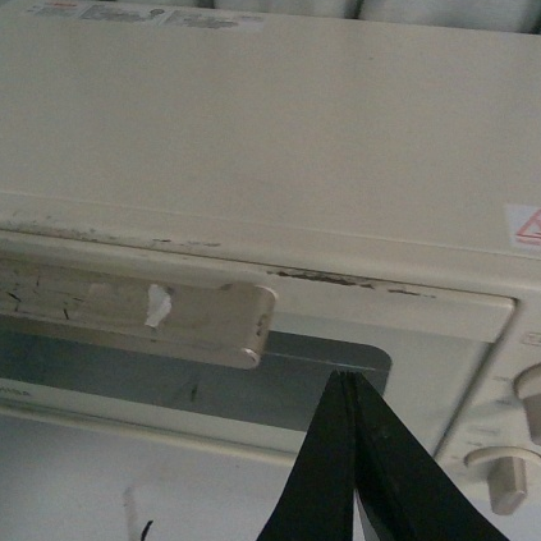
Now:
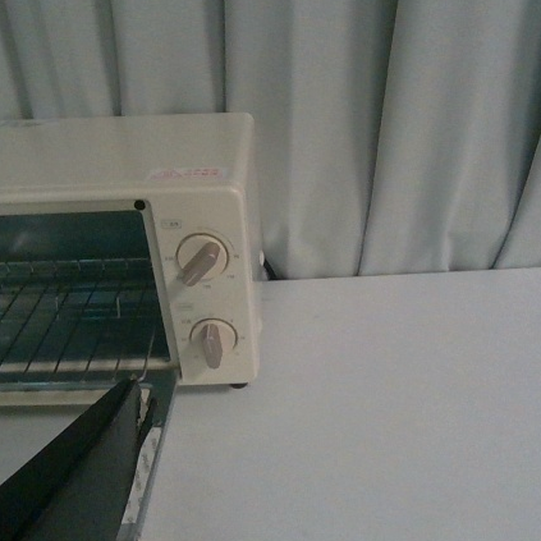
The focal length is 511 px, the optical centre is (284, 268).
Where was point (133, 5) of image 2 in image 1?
out of view
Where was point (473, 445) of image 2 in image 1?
out of view
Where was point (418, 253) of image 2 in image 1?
out of view
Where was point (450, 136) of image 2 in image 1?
out of view
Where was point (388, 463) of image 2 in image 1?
out of view
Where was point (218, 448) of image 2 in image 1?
out of view
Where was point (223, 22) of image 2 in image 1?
out of view
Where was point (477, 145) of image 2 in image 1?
out of view
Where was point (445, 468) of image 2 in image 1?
out of view
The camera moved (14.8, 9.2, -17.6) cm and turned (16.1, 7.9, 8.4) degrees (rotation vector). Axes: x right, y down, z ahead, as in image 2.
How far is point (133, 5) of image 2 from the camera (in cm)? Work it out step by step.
In image 1: out of view, so can't triangulate
Depth by eye ≈ 44.6 cm
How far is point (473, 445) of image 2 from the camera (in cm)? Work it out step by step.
In image 1: out of view, so can't triangulate
Depth by eye ≈ 40.5 cm
